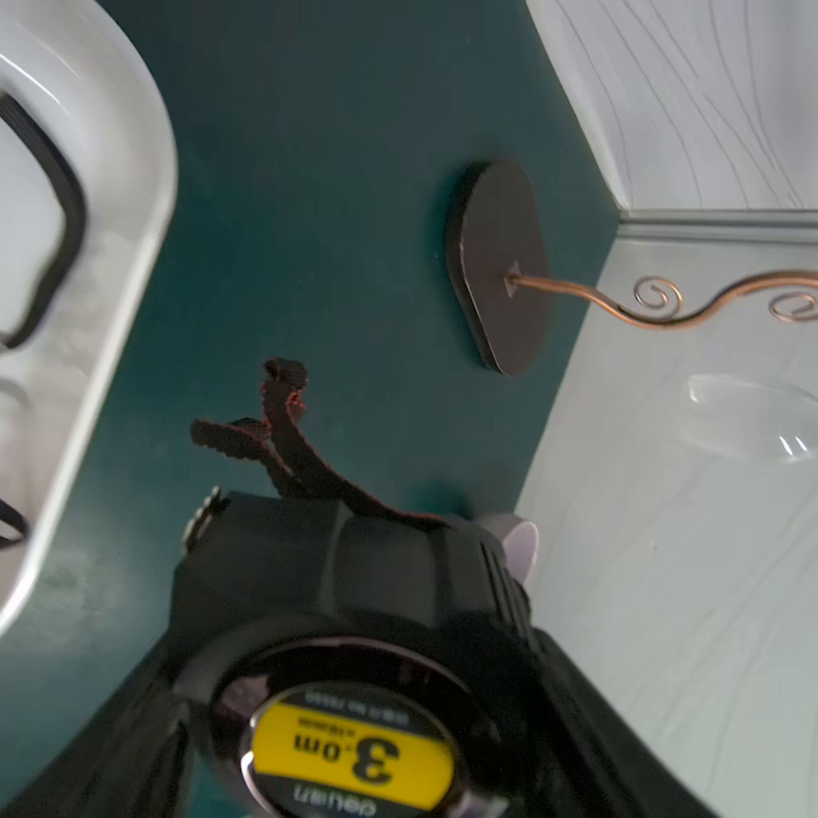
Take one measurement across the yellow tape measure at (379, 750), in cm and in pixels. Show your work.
Physical size: about 3.2 cm
Endpoints: (251, 747), (454, 752)
Size in pixels = sqrt((454 - 251)^2 + (752 - 747)^2) = 203 px
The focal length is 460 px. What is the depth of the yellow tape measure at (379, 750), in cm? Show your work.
Distance = focal length * physical size / size in pixels = 460 * 3.2 / 203 = 7.3 cm
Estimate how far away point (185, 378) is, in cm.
27.2
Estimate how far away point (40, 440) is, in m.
0.198
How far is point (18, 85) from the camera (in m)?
0.191
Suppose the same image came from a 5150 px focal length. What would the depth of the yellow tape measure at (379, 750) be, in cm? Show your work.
Distance = focal length * physical size / size in pixels = 5150 * 3.2 / 203 = 81.2 cm
